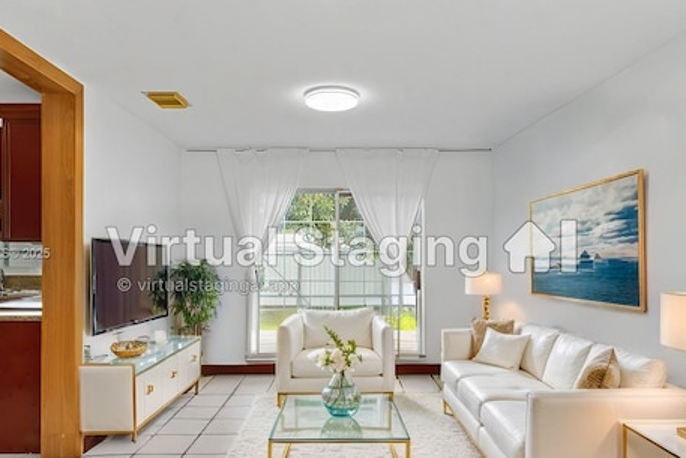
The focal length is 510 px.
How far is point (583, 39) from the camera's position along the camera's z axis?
301 centimetres

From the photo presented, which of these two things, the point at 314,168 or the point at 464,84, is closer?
the point at 464,84

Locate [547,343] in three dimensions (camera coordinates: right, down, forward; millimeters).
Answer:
(1597, 895, 3950)

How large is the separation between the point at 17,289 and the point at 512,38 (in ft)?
18.8

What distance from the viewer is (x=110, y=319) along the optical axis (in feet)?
13.2

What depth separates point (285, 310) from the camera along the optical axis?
242 inches

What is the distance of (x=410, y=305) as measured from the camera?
6.21 m

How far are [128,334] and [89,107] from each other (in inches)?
77.4

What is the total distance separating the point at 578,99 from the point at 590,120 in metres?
0.28

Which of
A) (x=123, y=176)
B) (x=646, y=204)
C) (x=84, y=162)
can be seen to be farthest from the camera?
(x=123, y=176)

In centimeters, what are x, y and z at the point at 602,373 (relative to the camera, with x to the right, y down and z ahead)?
(146, 81, 284)

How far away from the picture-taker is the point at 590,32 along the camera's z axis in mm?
2912

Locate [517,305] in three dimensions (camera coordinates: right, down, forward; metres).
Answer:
(1.78, 0.79, 5.19)

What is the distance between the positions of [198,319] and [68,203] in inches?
91.3

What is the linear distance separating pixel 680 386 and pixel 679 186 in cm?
111

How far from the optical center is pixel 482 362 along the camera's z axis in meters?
4.43

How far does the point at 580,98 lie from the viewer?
4.06 metres

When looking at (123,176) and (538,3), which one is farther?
(123,176)

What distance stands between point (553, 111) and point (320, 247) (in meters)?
2.97

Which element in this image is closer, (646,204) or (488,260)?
(646,204)

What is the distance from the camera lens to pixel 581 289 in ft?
12.7

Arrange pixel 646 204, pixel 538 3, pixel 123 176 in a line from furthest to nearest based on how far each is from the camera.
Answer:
pixel 123 176, pixel 646 204, pixel 538 3

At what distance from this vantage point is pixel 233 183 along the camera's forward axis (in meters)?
6.08
